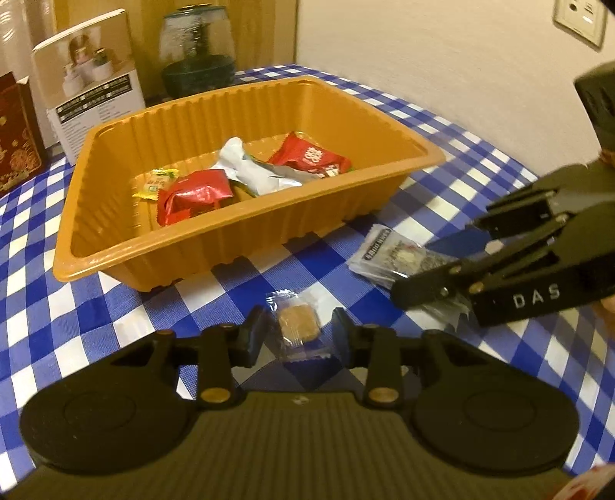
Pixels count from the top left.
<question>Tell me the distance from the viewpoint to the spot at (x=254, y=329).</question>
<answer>11 centimetres</answer>
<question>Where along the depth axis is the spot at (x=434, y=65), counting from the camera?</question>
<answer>38 centimetres</answer>
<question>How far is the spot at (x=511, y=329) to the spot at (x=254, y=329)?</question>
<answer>19 centimetres</answer>
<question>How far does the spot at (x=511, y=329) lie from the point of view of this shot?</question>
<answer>16 centimetres</answer>
